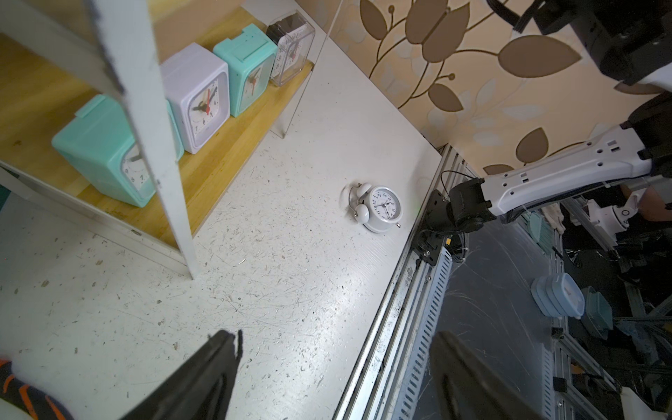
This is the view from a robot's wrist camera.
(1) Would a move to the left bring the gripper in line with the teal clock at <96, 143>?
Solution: yes
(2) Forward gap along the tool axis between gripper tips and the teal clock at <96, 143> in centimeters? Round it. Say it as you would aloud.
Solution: eight centimetres
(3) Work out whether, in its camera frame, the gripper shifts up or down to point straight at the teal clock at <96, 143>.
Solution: up
